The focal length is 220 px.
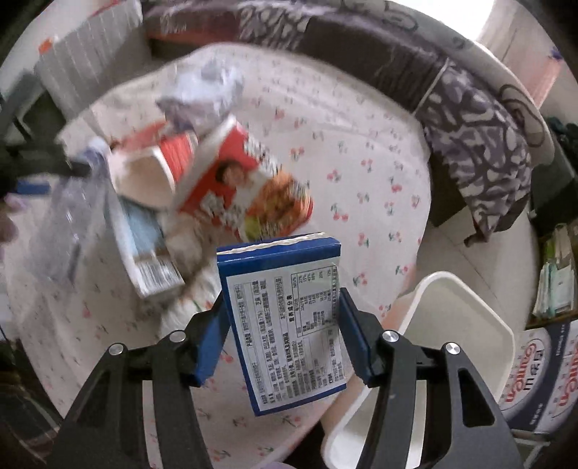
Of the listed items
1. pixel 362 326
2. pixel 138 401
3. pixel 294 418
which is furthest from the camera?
pixel 294 418

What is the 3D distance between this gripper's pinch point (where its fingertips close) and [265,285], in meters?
0.04

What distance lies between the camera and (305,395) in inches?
3.86

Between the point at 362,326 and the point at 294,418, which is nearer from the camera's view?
the point at 362,326

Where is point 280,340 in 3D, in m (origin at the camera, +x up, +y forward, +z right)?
(-0.047, 0.096, -0.002)

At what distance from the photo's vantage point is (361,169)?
21.2 cm

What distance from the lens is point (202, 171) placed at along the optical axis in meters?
0.12

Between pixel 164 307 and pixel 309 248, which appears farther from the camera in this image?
pixel 164 307

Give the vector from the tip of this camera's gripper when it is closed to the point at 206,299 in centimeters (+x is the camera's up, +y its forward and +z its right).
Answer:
(-0.4, 1.1, -5.4)

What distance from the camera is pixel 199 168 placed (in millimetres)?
117

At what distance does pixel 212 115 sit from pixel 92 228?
0.599ft

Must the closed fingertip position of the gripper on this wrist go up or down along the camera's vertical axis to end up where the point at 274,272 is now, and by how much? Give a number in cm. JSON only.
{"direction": "up", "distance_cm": 2.3}

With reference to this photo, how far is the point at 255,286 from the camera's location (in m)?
0.09

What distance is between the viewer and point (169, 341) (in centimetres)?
6.8

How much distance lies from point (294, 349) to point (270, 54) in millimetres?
447

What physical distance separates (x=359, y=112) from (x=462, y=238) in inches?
20.39

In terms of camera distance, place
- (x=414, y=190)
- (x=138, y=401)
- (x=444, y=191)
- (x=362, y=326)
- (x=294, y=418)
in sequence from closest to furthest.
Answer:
(x=138, y=401), (x=362, y=326), (x=294, y=418), (x=414, y=190), (x=444, y=191)

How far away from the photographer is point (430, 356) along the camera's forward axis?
63mm

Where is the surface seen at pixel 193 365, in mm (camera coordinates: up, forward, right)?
(-44, 63, -31)

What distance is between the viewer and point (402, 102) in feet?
0.96

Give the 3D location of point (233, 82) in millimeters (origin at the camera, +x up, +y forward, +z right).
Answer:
(176, 200, -58)

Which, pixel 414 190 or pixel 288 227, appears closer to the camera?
pixel 288 227

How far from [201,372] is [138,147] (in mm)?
164

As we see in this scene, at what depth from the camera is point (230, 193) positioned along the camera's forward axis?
131 mm

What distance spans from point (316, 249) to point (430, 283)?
15.1 centimetres

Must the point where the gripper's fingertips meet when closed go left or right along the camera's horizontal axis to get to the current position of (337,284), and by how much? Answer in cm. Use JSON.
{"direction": "right", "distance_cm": 2.4}

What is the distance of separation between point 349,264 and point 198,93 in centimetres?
21.9
